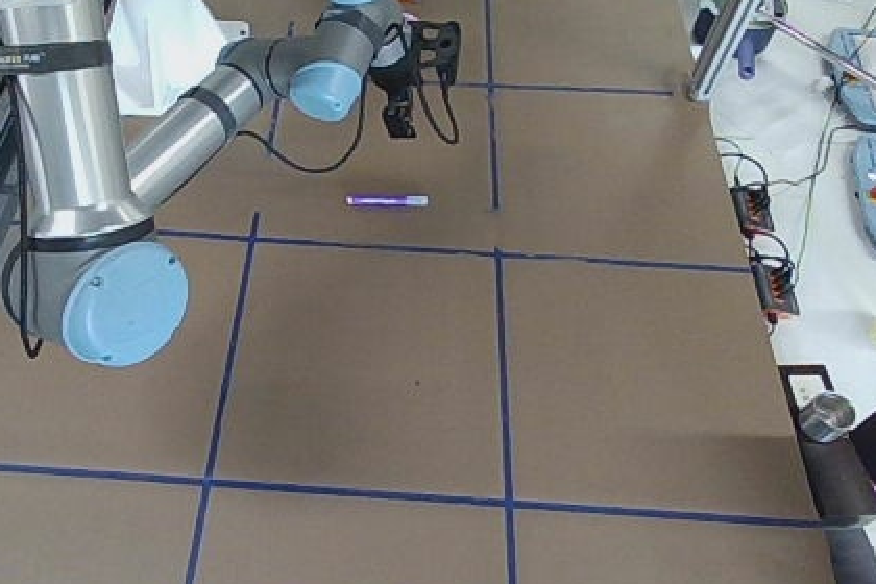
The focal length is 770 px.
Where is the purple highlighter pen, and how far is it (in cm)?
(357, 199), 129.2 cm
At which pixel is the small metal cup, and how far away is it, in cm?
(826, 418), 108.5 cm
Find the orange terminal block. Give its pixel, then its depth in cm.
(772, 278), 128.7 cm
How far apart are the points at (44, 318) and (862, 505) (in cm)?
106.2
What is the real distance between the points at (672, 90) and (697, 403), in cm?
64.8
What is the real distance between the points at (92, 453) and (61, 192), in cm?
51.3
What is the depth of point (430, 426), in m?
1.066
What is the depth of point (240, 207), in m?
1.295
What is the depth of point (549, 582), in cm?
95.0
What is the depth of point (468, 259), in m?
1.233
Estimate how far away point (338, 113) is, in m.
0.905
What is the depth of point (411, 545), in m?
0.977
